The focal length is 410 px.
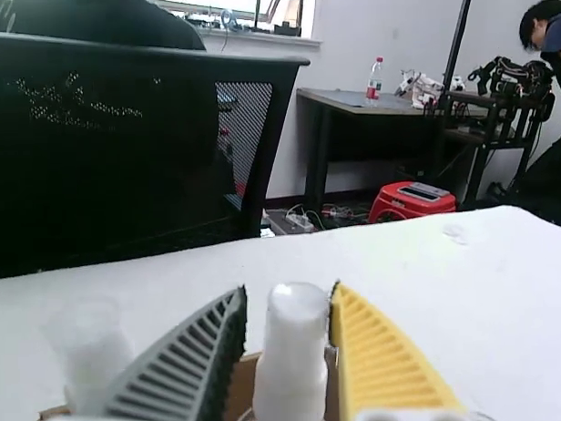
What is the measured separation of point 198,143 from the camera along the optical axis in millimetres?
570

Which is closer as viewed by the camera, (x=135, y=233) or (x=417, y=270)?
(x=417, y=270)

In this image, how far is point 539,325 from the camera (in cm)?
37.8

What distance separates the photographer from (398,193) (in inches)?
68.10

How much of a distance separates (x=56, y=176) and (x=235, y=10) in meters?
1.843

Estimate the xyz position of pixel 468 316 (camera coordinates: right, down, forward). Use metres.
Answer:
(0.175, 0.099, 0.384)

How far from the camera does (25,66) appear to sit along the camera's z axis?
0.417 meters

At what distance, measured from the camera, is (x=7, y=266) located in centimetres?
54.6

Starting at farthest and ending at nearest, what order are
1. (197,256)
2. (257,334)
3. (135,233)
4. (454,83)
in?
1. (454,83)
2. (135,233)
3. (197,256)
4. (257,334)

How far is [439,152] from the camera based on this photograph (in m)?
2.008

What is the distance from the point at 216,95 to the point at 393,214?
1.276 m

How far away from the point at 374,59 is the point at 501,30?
2.943 feet

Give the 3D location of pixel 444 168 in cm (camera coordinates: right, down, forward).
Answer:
(80.5, -20.7, 201.5)

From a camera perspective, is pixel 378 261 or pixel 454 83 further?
pixel 454 83

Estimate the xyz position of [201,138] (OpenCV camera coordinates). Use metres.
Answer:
(-0.109, -0.100, 0.566)

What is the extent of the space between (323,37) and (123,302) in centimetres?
217.9

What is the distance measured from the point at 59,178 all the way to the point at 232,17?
1.822m

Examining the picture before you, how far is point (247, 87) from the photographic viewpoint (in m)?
0.542

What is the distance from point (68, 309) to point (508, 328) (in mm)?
392

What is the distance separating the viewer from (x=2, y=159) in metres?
0.476

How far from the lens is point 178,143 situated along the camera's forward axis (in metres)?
0.556

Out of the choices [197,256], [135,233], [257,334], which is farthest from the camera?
[135,233]

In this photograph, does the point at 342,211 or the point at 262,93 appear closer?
the point at 262,93
